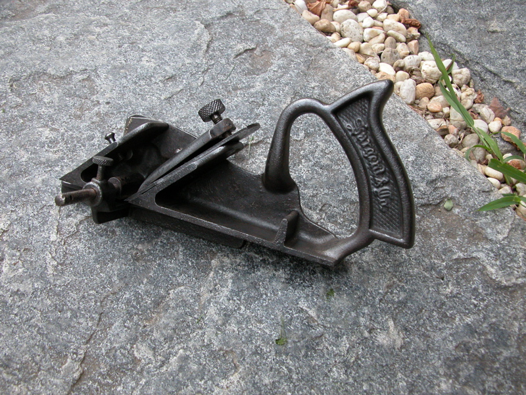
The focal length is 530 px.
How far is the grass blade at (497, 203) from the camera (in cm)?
40.2
